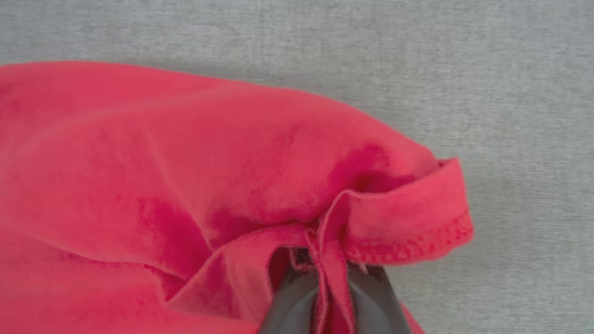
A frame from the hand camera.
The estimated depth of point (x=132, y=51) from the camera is 174 mm.
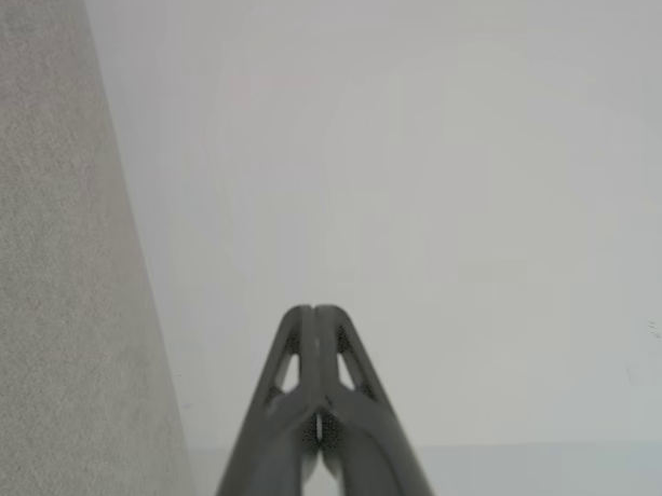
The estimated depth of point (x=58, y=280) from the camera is 255 mm.
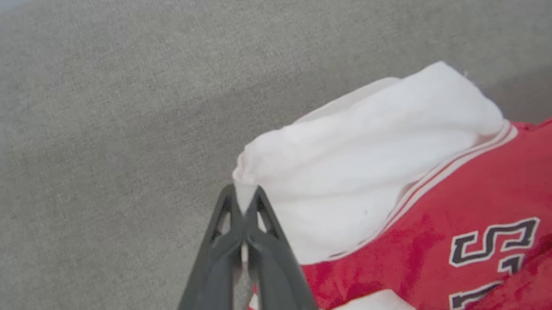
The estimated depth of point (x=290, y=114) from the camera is 222 mm.
